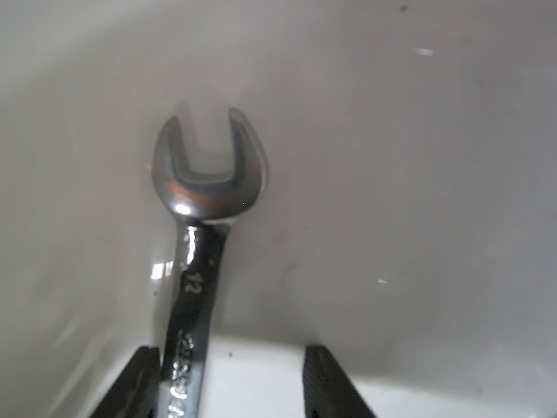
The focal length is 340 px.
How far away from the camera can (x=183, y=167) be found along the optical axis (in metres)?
0.078

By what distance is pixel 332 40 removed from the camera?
7.0cm

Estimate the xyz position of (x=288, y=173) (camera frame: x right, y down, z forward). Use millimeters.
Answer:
(2, -8, 81)

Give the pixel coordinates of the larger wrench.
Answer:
[201, 270]

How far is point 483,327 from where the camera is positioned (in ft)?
0.319

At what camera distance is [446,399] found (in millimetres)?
106

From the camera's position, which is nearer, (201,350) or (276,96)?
(276,96)

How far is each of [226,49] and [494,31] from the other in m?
0.053

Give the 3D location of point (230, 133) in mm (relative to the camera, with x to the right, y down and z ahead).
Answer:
(-11, -16, 76)

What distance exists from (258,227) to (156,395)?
5.2 cm

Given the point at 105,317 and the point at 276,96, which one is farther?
the point at 105,317

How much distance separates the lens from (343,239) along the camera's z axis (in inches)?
3.44

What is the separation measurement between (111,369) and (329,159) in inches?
3.47

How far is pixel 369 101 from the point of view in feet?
0.246

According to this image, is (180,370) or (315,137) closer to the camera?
(315,137)

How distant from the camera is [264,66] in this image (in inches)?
2.78

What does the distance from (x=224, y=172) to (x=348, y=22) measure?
4.0cm

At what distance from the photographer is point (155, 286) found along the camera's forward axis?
3.60 inches
